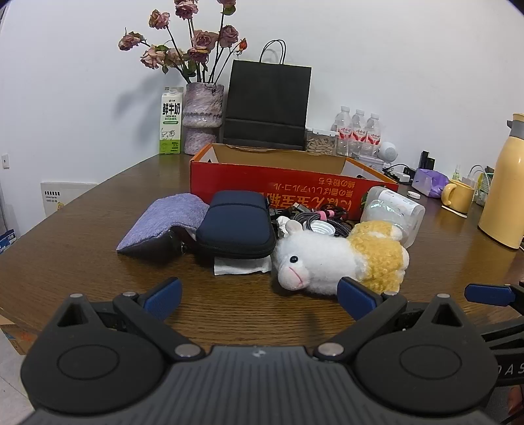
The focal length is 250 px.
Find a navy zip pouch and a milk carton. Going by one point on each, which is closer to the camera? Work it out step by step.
Navy zip pouch: pixel (235, 228), depth ≈ 23.1 cm
Milk carton: pixel (172, 98), depth ≈ 71.0 cm
Compare the depths: 23.1 < 71.0
Answer: navy zip pouch
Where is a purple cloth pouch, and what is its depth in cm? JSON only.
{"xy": [168, 223], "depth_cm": 19.8}
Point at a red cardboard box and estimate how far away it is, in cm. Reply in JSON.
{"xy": [308, 179], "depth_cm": 34.6}
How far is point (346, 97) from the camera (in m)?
0.802
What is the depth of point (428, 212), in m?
0.488
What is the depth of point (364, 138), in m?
0.816
